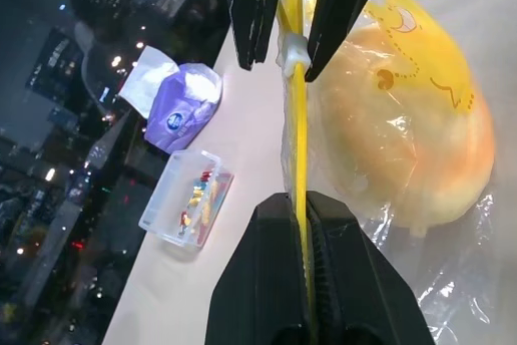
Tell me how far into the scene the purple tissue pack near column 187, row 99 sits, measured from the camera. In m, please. roughly 0.533 metres
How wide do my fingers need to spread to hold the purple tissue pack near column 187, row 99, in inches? roughly 3.1 inches
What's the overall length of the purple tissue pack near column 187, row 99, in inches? roughly 5.2 inches
